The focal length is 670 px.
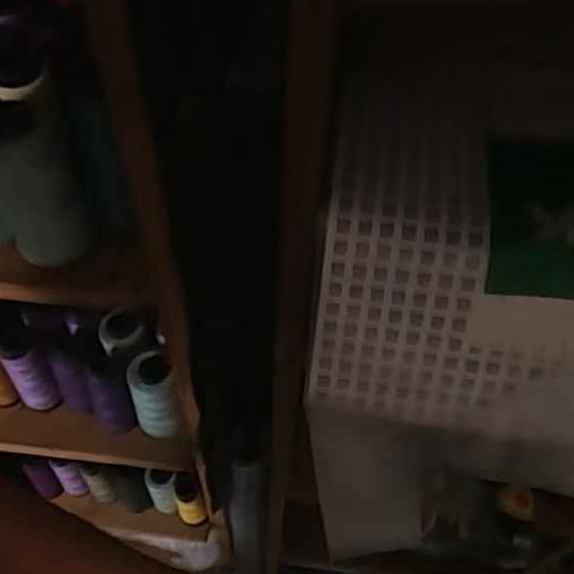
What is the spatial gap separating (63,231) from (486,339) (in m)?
0.28

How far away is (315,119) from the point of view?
391 millimetres

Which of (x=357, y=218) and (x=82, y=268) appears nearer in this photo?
(x=357, y=218)

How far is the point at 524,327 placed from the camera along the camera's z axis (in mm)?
399

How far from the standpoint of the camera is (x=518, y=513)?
0.66 m

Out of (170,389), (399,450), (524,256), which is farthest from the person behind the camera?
(170,389)

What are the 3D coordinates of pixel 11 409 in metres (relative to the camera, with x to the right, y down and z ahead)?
(-0.314, 0.140, 0.745)

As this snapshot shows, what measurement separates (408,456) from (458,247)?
0.454 ft

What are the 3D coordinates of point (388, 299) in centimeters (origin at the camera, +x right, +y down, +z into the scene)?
(6.1, 0.8, 40.5)

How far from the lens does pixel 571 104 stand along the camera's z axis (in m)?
0.46

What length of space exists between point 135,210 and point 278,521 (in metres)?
0.45

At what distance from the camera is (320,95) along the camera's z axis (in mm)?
376

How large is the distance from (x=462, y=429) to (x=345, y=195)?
164 millimetres

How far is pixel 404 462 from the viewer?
429 mm

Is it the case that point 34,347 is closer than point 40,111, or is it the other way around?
point 40,111

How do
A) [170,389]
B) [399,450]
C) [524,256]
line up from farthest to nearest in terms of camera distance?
[170,389]
[399,450]
[524,256]

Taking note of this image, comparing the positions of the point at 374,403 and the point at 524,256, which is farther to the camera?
the point at 374,403

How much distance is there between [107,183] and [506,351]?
26.6 centimetres

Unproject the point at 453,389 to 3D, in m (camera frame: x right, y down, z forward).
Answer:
(0.104, 0.065, 0.418)

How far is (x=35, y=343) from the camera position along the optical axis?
66.9 centimetres

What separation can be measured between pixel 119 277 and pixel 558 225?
0.931ft

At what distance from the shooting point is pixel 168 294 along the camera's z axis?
492mm

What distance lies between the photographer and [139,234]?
0.45 metres
